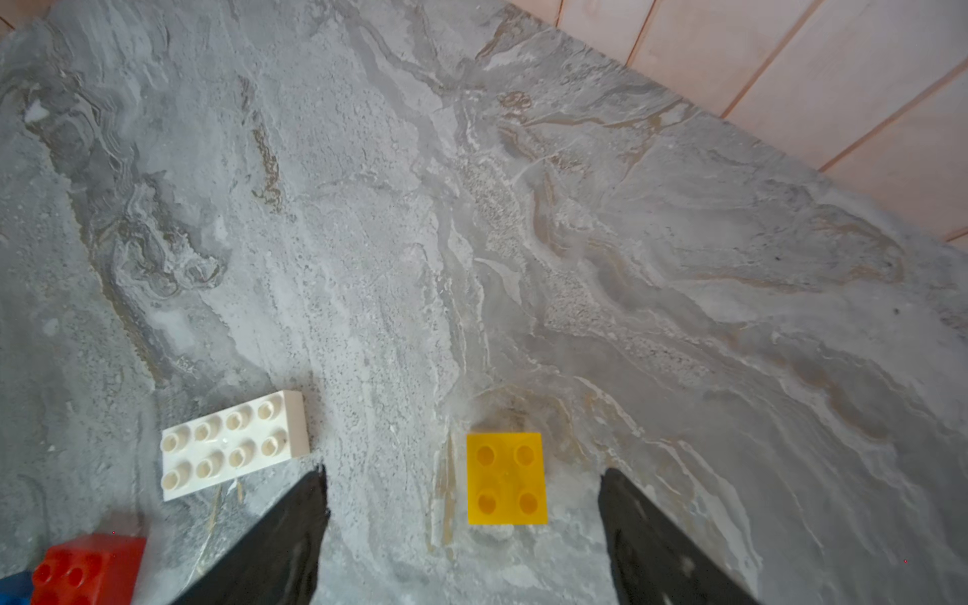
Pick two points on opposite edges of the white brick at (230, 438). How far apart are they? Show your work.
Real size ≈ 3.2 cm
Edge pixels: (221, 411), (242, 475)
Apparent size = sqrt((242 - 221)^2 + (475 - 411)^2) = 67 px
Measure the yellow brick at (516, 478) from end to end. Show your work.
Real size ≈ 3.1 cm
Edge pixels: (467, 480), (544, 477)
Apparent size = sqrt((544 - 467)^2 + (480 - 477)^2) = 77 px
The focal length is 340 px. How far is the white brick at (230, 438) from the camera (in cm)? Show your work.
Distance = focal length * real size / apparent size = 340 * 3.2 / 67 = 16.2 cm
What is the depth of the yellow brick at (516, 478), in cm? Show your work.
Distance = focal length * real size / apparent size = 340 * 3.1 / 77 = 13.7 cm
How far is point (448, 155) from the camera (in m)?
0.234
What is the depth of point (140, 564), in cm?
17.4
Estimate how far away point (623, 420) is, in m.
0.179
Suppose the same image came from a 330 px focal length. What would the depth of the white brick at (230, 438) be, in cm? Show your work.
Distance = focal length * real size / apparent size = 330 * 3.2 / 67 = 15.8 cm
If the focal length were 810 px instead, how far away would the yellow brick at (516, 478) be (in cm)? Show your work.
Distance = focal length * real size / apparent size = 810 * 3.1 / 77 = 32.6 cm
